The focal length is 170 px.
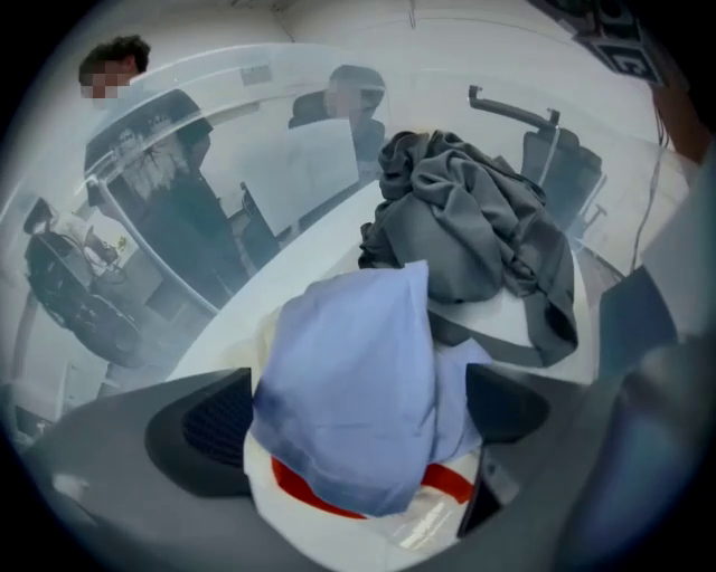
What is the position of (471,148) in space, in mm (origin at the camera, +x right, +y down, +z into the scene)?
(183, -233, 208)

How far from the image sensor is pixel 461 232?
0.176 meters

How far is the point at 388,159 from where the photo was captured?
230mm

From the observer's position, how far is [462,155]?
19.5 cm

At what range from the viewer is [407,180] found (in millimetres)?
238

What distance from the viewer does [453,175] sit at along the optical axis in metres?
0.198

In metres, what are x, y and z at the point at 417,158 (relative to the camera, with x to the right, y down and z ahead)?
(0.086, -0.201, 0.222)

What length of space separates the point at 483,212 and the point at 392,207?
0.131m

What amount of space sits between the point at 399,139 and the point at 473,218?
0.171 metres

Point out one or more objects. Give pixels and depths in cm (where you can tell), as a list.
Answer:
- blue cloth [342, 368]
- grey garment [471, 222]: 17.9 cm

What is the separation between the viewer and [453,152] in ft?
0.637

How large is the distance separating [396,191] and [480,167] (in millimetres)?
135

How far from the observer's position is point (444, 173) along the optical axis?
0.647ft

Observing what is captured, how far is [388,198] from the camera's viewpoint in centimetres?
26.1

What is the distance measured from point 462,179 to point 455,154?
0.161 feet
